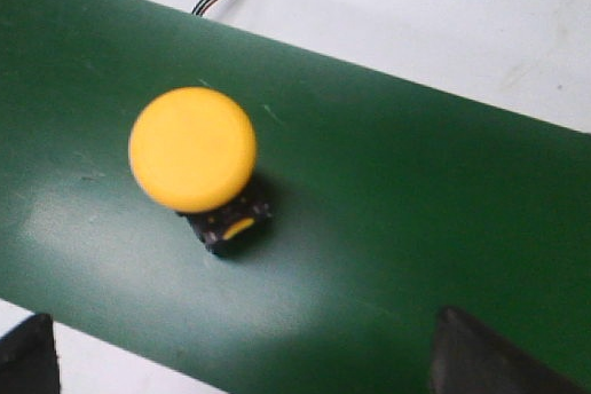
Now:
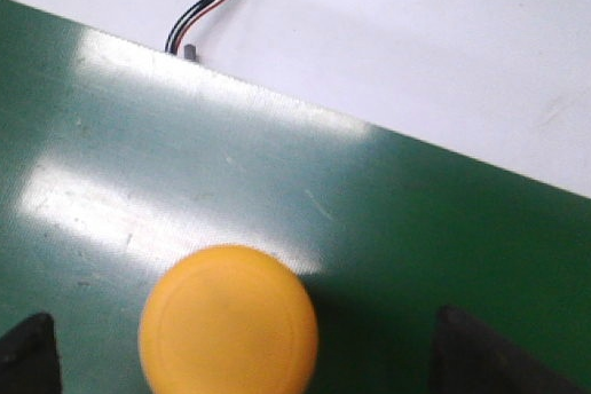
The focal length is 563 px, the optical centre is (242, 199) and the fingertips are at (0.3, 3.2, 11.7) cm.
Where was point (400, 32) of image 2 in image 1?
[383, 15]
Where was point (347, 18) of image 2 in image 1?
[339, 5]
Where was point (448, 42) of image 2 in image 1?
[423, 22]
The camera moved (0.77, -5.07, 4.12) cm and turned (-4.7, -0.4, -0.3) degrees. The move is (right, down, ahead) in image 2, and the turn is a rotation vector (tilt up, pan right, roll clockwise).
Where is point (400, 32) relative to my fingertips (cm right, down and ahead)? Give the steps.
In image 1: (383, 15)
Lens distortion: small
Corrected for the turn = (383, 15) rotated by (4.7, 0.4, 0.3) degrees = (393, -37)
Disparity in y = -37 - 32 = -69 px
Pixels from centre = -37 - 199 = -236 px
Depth = (focal length * move down - pixels from centre * move ahead) / disparity = (563 * (-5.07) - (-236) * 4.12) / (-69) = (-2854.41 - (-972.32)) / (-69) = -1882.09 / (-69) = 27.3 cm
Right of the camera = (x - centre x) * depth / focal length = (400 - 242) * 27.3 / 563 = 7.7 cm
Down from the camera = (y - centre y) * depth / focal length = (32 - 199) * 27.3 / 563 = -8.1 cm
Offset = (right, down, depth) - fingertips = (7.7, -8.1, 27.3) - (0.3, 3.2, 11.7) = (7.4, -11.3, 15.6) cm
Between the fingers? no
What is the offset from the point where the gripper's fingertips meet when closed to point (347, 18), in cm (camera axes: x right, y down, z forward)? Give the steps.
In image 1: (339, 5)
Lens distortion: small
Corrected for the turn = (339, 5) rotated by (4.7, 0.4, 0.3) degrees = (347, -48)
Disparity in y = -48 - 18 = -66 px
Pixels from centre = -48 - 199 = -247 px
Depth = (focal length * move down - pixels from centre * move ahead) / disparity = (563 * (-5.07) - (-247) * 4.12) / (-66) = (-2854.41 - (-1017.64)) / (-66) = -1836.77 / (-66) = 27.8 cm
Right of the camera = (x - centre x) * depth / focal length = (347 - 242) * 27.8 / 563 = 5.2 cm
Down from the camera = (y - centre y) * depth / focal length = (18 - 199) * 27.8 / 563 = -8.9 cm
Offset = (right, down, depth) - fingertips = (5.2, -8.9, 27.8) - (0.3, 3.2, 11.7) = (4.9, -12.1, 16.1) cm
Between the fingers? no
